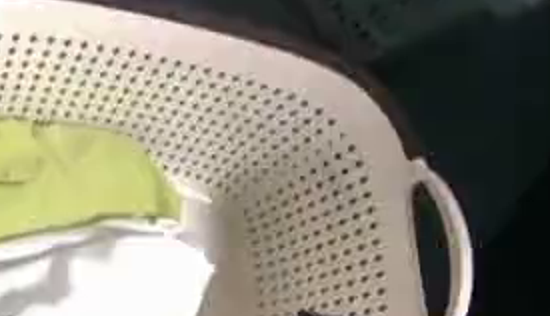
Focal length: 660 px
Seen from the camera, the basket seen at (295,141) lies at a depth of 57.3cm.
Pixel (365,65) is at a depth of 86.5cm.
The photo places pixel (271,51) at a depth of 51.0cm.
